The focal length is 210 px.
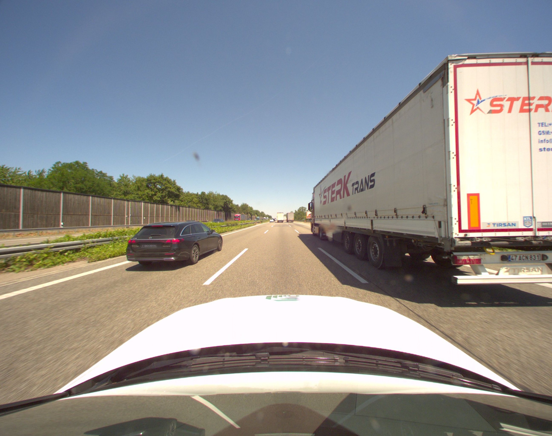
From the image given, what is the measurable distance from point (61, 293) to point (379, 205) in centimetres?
774

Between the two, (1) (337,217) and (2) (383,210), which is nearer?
(2) (383,210)

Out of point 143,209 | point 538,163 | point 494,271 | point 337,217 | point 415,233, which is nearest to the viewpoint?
point 538,163

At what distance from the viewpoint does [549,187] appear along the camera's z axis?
2.29 meters

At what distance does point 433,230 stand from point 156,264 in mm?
5952

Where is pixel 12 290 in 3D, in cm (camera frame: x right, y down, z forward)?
(-610, 165, 470)

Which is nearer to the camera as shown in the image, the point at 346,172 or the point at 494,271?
the point at 494,271

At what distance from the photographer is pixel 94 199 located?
103 feet

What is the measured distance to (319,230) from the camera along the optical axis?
1505 centimetres

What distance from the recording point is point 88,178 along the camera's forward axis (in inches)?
1478

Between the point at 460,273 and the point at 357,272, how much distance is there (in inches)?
106

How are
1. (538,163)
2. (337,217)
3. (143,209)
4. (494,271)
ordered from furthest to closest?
(143,209)
(337,217)
(494,271)
(538,163)

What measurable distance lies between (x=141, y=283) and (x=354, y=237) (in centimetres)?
697

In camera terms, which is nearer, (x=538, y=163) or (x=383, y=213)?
(x=538, y=163)

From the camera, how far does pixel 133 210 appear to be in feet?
130

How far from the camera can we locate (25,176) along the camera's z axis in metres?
43.9

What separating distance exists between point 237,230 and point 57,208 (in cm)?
2283

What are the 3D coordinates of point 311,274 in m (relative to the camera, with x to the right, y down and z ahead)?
(0.86, 1.55, 5.60)

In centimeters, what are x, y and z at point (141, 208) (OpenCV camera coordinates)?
(-2745, -157, 4103)

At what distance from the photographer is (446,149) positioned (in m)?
3.30

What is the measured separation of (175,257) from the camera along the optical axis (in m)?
5.86

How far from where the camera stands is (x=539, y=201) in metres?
2.26

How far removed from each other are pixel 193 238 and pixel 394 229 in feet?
19.8
